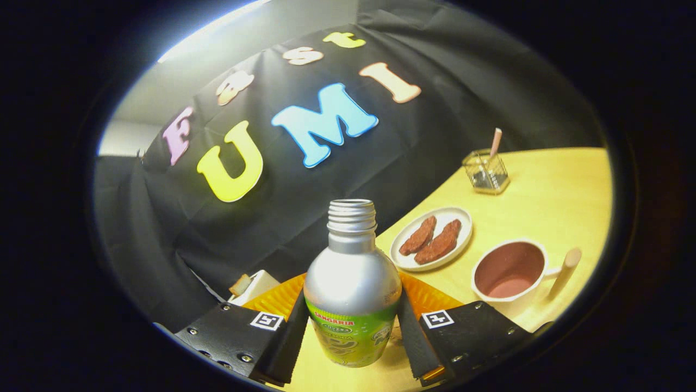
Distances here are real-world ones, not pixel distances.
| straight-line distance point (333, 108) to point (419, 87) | 42.5 centimeters. |
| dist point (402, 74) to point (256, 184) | 84.8 centimeters. |
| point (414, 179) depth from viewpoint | 63.4 centimeters. |
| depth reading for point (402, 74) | 59.9 centimeters. |
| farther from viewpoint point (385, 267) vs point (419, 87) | Point (419, 87). |
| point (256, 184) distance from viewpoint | 58.1 centimeters. |
